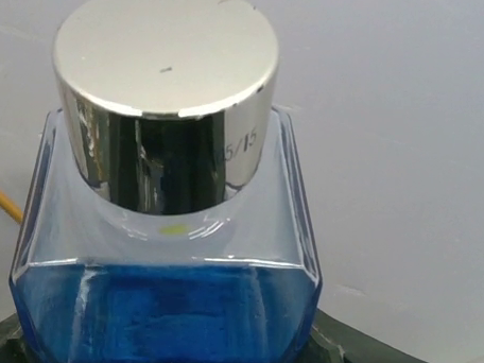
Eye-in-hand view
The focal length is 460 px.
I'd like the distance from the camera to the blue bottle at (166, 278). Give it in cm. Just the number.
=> 8.5
